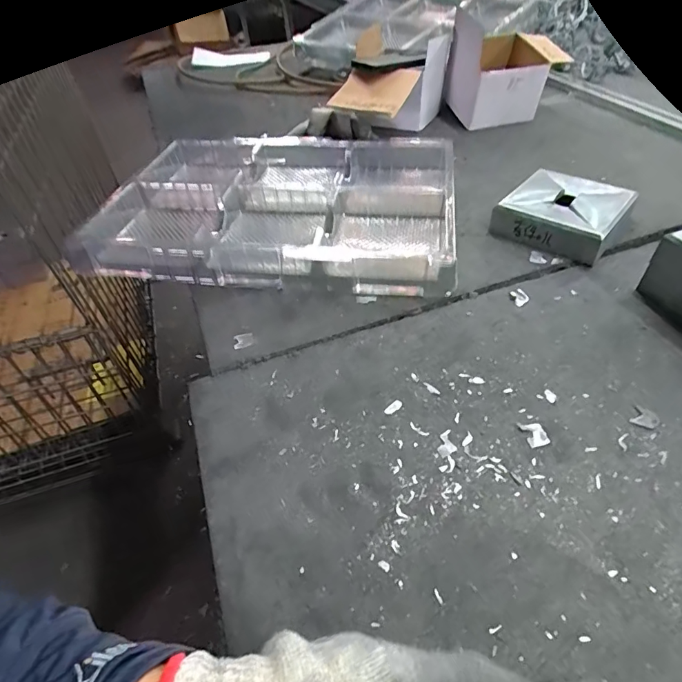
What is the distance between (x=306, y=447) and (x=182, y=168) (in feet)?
1.862

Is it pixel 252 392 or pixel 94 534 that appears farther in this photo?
pixel 94 534

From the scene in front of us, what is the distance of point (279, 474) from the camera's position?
36.5cm

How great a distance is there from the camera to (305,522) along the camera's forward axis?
333 millimetres

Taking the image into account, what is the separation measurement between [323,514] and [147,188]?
54.1 cm

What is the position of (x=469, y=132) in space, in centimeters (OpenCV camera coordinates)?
(23.0, -37.6, 80.8)

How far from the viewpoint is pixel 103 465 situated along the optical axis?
3.593 feet

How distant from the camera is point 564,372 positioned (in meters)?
0.417

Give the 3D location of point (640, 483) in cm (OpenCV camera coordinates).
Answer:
(22.3, 10.6, 33.8)

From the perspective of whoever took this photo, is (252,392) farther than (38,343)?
No

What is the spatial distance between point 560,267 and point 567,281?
2.5 centimetres

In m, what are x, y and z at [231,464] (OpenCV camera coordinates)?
(-0.091, 0.102, 0.374)

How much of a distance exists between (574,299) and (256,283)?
13.96 inches

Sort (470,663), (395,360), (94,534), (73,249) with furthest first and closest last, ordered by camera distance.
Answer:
(94,534), (73,249), (395,360), (470,663)

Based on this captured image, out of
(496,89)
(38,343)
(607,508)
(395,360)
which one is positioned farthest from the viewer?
(38,343)

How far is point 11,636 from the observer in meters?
0.217

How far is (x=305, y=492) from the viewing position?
35.2 centimetres

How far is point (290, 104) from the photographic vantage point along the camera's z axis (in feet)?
3.043

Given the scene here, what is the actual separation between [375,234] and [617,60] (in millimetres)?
789

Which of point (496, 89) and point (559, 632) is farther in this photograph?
point (496, 89)

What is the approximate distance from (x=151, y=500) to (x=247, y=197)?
854 millimetres

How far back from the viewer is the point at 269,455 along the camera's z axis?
377mm

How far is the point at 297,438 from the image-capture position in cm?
38.6
